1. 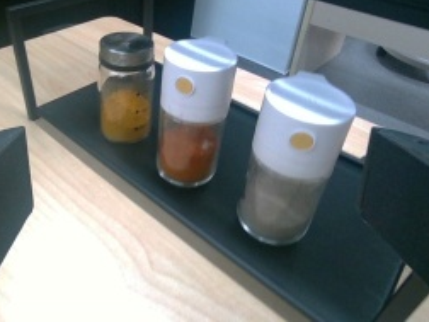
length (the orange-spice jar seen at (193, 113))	6 in
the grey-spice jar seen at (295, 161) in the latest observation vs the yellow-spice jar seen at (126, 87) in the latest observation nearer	the grey-spice jar
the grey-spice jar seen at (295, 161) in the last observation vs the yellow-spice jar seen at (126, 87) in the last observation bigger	the grey-spice jar
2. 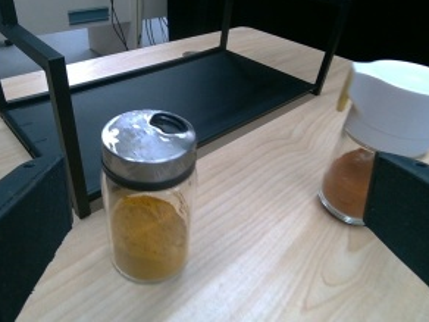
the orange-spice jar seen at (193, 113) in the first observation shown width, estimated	2 in
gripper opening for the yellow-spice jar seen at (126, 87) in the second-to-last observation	2 in
